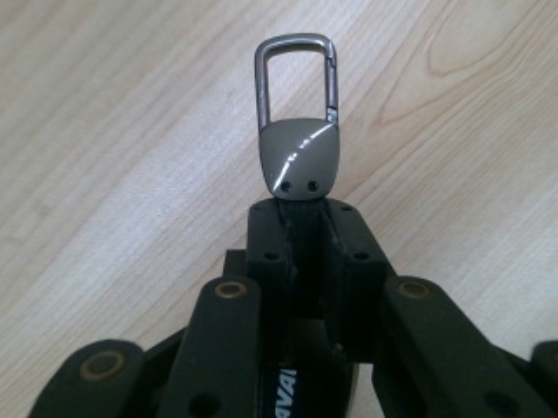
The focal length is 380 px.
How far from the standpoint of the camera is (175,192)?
14.5cm

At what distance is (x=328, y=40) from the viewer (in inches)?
4.75

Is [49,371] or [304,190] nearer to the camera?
[304,190]

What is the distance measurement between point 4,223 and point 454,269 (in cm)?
17.6

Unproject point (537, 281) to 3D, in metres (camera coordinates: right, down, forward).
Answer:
(0.100, 0.028, 0.150)

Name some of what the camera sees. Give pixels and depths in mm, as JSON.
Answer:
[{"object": "grey metal snap clip", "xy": [297, 157], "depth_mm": 111}]

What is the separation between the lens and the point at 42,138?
14.3 centimetres

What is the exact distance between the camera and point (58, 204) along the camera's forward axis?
0.14 metres

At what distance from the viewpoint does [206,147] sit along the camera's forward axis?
5.72 inches

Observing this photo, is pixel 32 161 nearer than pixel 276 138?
No

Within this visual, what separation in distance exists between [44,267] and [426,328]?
5.56 inches

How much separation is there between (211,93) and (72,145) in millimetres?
58

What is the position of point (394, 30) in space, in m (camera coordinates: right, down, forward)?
(0.044, -0.069, 0.147)

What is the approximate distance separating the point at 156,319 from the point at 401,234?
101 mm

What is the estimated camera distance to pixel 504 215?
14.9cm

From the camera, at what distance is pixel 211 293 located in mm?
74

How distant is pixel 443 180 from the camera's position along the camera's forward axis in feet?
0.49
